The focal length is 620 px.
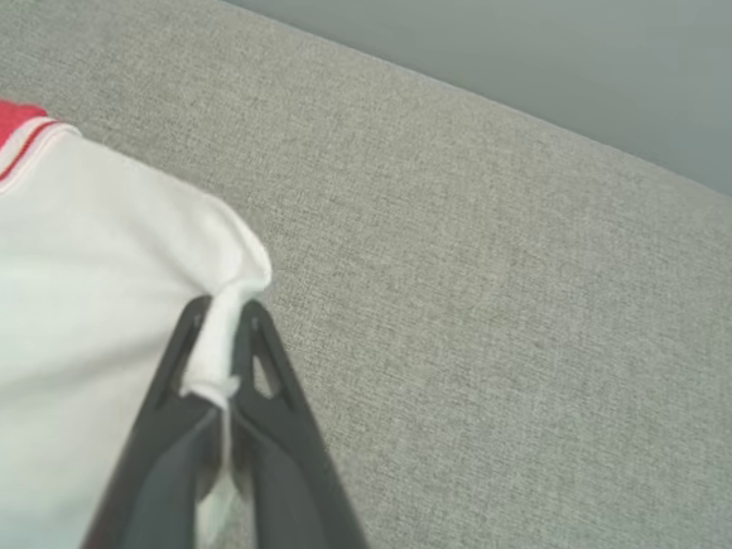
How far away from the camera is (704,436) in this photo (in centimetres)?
28.6

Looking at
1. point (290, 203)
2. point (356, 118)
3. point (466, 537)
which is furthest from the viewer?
point (356, 118)

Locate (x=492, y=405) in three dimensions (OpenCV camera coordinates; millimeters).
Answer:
(45, 49, 252)

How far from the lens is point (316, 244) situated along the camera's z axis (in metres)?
0.25

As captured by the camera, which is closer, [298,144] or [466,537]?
[466,537]

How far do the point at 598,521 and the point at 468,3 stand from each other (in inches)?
13.54

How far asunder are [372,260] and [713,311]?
15.8cm

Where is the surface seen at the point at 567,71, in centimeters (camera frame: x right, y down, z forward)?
(13.9, -14.5, 48.7)

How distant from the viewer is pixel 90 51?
25.2cm

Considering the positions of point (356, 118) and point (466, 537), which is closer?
point (466, 537)

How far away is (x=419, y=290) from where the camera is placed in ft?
0.85

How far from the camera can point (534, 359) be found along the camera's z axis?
0.27 meters

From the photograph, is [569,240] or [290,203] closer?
[290,203]

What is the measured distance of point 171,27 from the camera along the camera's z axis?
0.28 m

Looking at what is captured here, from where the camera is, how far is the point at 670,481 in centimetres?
27.0

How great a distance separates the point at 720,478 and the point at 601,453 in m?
0.05

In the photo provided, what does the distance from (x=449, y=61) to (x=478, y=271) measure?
27.7 centimetres

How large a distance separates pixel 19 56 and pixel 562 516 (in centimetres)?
27.8

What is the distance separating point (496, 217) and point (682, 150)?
0.980 ft

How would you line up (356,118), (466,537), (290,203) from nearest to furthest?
(466,537)
(290,203)
(356,118)

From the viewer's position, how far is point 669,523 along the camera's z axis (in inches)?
10.36

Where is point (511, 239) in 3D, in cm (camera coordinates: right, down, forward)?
(6.0, -1.5, 29.0)

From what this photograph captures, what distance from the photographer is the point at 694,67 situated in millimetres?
463
